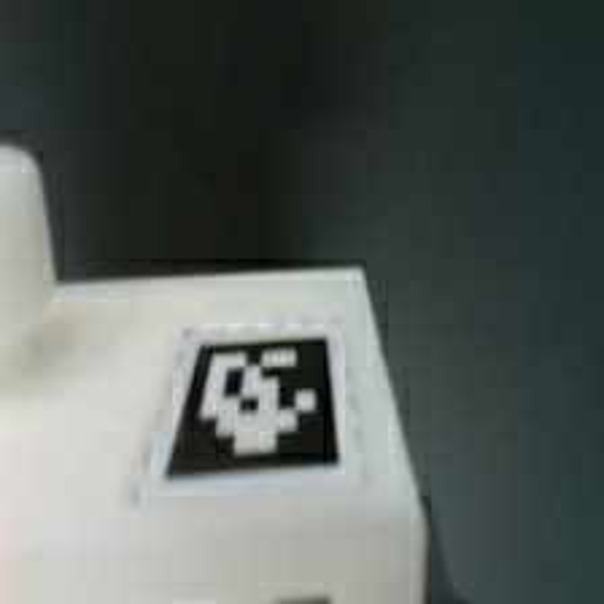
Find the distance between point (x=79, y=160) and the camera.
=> 12.3 centimeters
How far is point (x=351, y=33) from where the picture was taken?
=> 11.9 centimeters
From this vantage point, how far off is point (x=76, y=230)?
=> 12.7 centimeters
